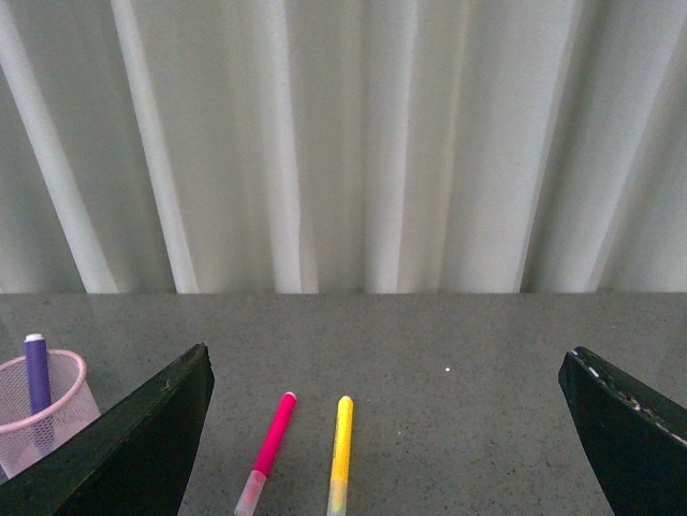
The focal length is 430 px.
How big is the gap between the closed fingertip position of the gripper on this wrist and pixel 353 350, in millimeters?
443

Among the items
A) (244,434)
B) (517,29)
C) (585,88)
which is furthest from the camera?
(585,88)

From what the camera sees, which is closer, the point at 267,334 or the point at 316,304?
the point at 267,334

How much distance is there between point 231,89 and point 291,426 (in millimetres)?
407

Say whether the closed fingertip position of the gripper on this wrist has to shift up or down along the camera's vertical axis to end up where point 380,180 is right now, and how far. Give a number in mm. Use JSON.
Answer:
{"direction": "up", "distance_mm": 134}

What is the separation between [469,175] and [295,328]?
31.3cm

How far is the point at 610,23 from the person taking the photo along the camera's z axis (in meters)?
0.481

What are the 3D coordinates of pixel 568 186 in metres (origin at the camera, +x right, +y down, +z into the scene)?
(0.308, -0.106, 0.583)

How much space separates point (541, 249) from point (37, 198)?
2.442 feet

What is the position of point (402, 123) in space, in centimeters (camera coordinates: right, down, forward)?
(7.1, -17.1, 52.0)

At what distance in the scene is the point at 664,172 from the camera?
572 millimetres

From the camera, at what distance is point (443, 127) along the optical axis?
0.546m

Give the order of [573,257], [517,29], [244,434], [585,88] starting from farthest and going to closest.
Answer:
[573,257] > [585,88] > [517,29] > [244,434]

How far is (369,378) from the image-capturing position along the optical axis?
0.490m

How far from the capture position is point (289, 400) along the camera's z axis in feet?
1.472

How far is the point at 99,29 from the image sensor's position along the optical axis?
1.626 ft

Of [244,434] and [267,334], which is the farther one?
[267,334]

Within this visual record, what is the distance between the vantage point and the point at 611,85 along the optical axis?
505mm

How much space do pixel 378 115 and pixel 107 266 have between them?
44.8 centimetres

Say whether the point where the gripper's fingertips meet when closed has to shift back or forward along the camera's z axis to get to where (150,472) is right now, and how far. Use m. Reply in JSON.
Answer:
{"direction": "back", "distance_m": 0.024}

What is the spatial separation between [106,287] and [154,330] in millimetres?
144

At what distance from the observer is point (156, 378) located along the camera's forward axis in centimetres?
8.5

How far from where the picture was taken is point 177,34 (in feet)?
1.573

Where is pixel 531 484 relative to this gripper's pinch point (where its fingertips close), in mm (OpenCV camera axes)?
(158, 173, 274)

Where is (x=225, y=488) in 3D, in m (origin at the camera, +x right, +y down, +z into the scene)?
(-0.104, 0.198, 0.374)

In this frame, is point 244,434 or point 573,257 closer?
point 244,434

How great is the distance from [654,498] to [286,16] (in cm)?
49.6
